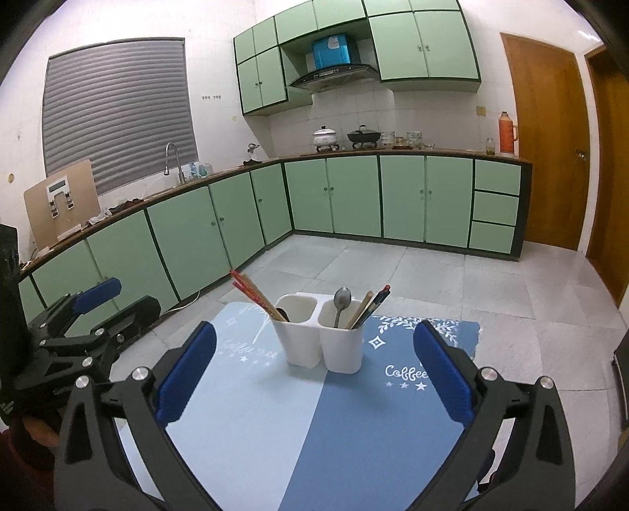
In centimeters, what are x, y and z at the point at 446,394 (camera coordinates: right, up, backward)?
(5.4, -5.6, -7.7)

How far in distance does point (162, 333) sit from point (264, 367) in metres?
1.251

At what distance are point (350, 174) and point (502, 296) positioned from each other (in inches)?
57.41

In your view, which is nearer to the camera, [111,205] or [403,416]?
[403,416]

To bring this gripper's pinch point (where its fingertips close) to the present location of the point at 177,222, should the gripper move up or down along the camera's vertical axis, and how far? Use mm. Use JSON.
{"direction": "up", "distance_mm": 261}

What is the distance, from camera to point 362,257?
6.044ft

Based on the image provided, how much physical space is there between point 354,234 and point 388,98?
4.463 feet

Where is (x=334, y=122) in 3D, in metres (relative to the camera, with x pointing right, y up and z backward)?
(0.192, 1.405, -2.227)

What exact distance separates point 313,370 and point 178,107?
7.676ft

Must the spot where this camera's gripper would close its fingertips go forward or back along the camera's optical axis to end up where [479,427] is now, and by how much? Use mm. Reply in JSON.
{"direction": "back", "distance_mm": 84}

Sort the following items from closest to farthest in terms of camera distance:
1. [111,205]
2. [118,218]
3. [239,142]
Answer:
[118,218] → [111,205] → [239,142]

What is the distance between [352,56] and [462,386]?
7.980ft

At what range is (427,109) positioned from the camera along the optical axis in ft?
5.585

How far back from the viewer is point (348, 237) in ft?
7.177

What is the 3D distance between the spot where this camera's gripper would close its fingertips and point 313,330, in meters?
0.235

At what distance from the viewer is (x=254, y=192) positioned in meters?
1.923

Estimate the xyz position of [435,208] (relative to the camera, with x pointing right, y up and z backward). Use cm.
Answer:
(89.7, 36.2, -163.0)

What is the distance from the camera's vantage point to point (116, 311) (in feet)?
3.503

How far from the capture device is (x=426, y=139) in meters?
1.845

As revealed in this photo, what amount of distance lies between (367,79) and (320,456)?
8.384 feet

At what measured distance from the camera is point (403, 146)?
1.663m

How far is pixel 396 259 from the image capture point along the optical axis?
1.741 metres

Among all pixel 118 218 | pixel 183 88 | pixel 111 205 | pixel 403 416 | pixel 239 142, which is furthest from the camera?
pixel 239 142

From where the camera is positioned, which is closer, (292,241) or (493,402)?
(493,402)

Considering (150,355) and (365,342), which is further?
(150,355)

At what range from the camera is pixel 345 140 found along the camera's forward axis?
7.435 feet

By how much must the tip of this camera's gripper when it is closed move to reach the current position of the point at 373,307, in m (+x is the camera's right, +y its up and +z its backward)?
(0.069, -0.025, -0.153)
